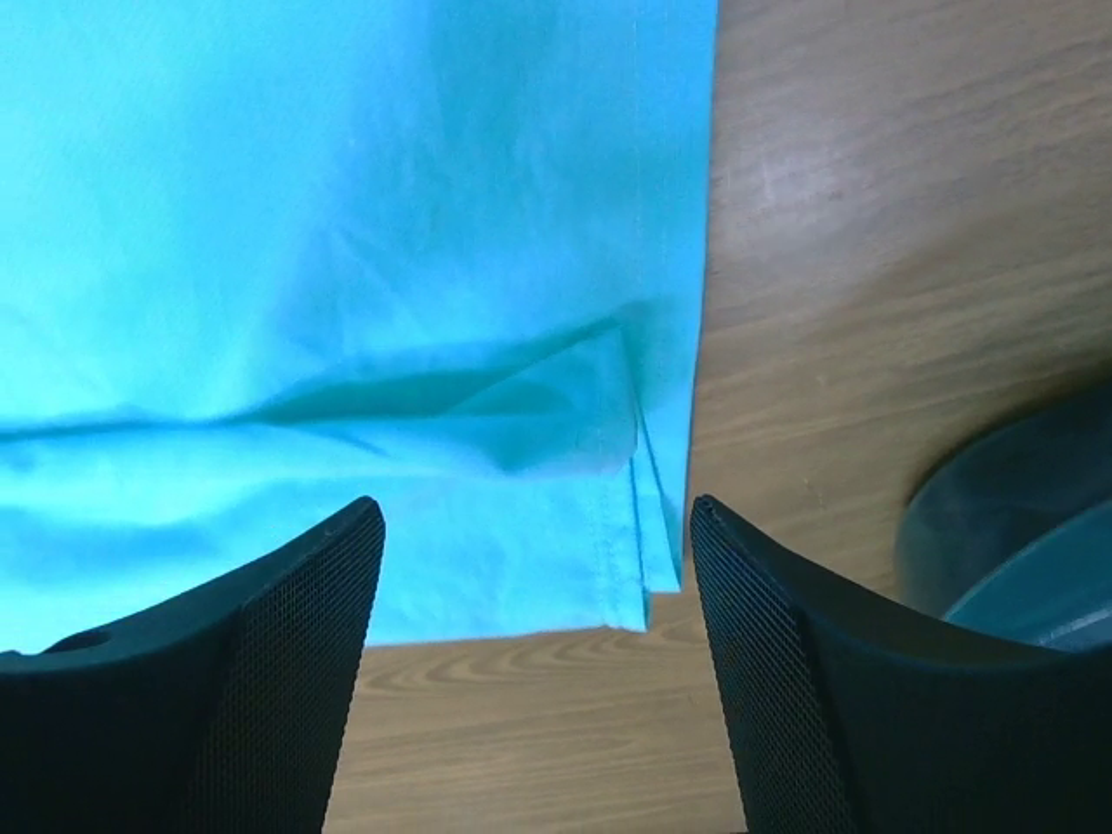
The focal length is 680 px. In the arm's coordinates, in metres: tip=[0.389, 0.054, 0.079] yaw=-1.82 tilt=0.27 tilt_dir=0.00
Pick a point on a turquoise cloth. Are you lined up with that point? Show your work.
Turquoise cloth: at (337, 251)
Where the gripper would land: (551, 379)
Gap right in the picture ≈ -0.058 m
Gap up in the picture ≈ 0.035 m
Picture right, in the arm's axes = (cos(yaw), sin(yaw)) = (cos(-1.82), sin(-1.82)) = (-0.247, -0.969)
Picture up, in the arm's axes = (-sin(yaw), cos(yaw)) = (0.969, -0.247)
Move = gap right · picture right + gap up · picture up = -0.058 · (-0.247, -0.969) + 0.035 · (0.969, -0.247) = (0.048, 0.048) m
Goal = tip + move = (0.389, 0.054) + (0.048, 0.048) = (0.437, 0.102) m
Distance to move = √(0.048² + 0.048²) = 0.068 m
Lined up (within 0.02 m)? 0.068 ≥ 0.02, so no
